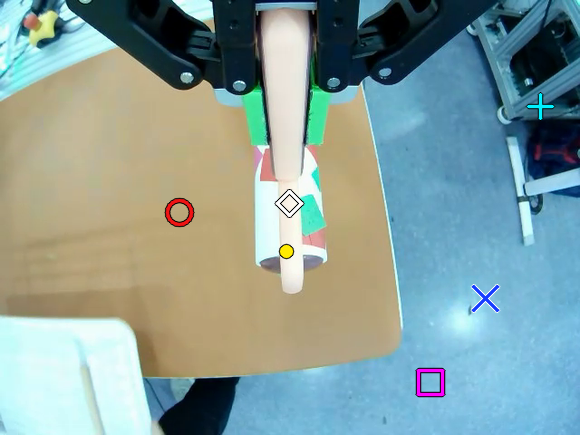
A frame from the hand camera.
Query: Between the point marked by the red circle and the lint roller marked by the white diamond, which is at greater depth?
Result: the point marked by the red circle
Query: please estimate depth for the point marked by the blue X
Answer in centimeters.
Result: 122.0 cm
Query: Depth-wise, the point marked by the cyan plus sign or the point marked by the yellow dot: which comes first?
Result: the point marked by the yellow dot
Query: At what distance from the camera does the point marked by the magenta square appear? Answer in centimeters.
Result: 120.5 cm
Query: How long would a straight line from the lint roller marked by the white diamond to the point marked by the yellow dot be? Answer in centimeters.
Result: 2.2 cm
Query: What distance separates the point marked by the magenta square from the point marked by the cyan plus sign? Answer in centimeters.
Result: 124.6 cm
